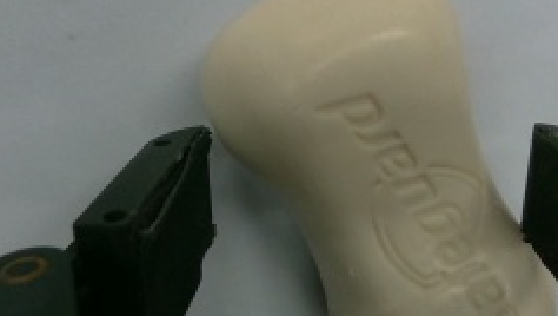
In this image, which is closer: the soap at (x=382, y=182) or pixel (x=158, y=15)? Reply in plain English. The nearer one is the soap at (x=382, y=182).
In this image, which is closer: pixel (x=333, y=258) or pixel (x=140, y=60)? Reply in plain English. The nearer one is pixel (x=333, y=258).
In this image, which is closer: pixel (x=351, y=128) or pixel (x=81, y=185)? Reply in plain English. The nearer one is pixel (x=351, y=128).
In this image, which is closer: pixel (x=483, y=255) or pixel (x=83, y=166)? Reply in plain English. The nearer one is pixel (x=483, y=255).
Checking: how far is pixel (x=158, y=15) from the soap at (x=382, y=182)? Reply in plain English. That's roughly 6 cm.
